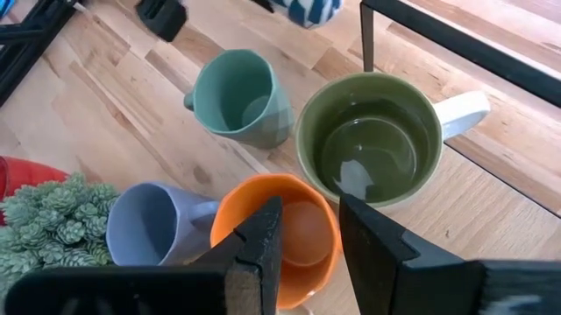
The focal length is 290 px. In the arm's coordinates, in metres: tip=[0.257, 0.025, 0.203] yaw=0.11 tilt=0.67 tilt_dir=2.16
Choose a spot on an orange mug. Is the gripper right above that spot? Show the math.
Orange mug: pixel (294, 236)
Where the gripper would land: (365, 216)
Gap right in the picture: about -0.063 m
Gap up in the picture: about -0.019 m
Picture right, in the arm's axes = (cos(yaw), sin(yaw)) = (cos(0.11), sin(0.11)) = (0.994, 0.110)
Picture up, in the arm's axes = (-sin(yaw), cos(yaw)) = (-0.110, 0.994)
Move = gap right * picture right + gap up * picture up = -0.063 * (0.994, 0.110) + (-0.019) * (-0.110, 0.994) = (-0.061, -0.026) m
New position = tip + move = (0.257, 0.025) + (-0.061, -0.026) = (0.196, -0.001) m
Distance to move = sqrt((-0.061)^2 + (-0.026)^2) = 0.066 m
Lined up (within 0.02 m)? 0.066 >= 0.02, so no
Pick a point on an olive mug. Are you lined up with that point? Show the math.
Olive mug: pixel (372, 139)
Where the gripper would land: (365, 216)
Gap right in the picture: about 0.015 m
Gap up in the picture: about 0.073 m
Picture right, in the arm's axes = (cos(yaw), sin(yaw)) = (cos(0.11), sin(0.11)) = (0.994, 0.110)
Picture up, in the arm's axes = (-sin(yaw), cos(yaw)) = (-0.110, 0.994)
Move = gap right * picture right + gap up * picture up = 0.015 * (0.994, 0.110) + 0.073 * (-0.110, 0.994) = (0.007, 0.074) m
New position = tip + move = (0.257, 0.025) + (0.007, 0.074) = (0.264, 0.099) m
Distance to move = sqrt(0.007^2 + 0.074^2) = 0.074 m
Lined up (within 0.02 m)? 0.074 >= 0.02, so no
